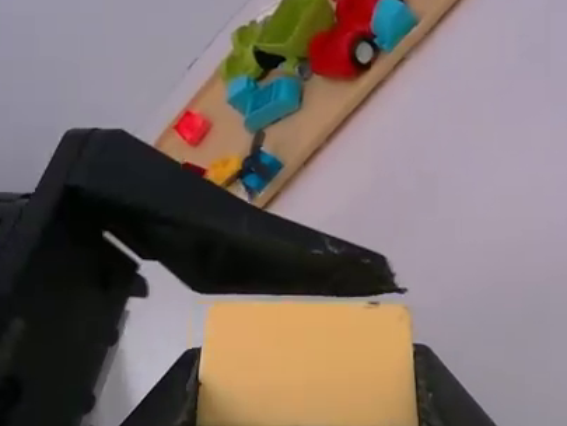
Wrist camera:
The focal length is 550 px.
The image puts the spot at pixel (342, 59) at a depth of forty-five centimetres.
From the spot at pixel (73, 258) to the spot at pixel (385, 136) it is thirty centimetres.
As the crow flies, the spot at pixel (469, 360) to the spot at pixel (286, 342) is twenty-two centimetres.
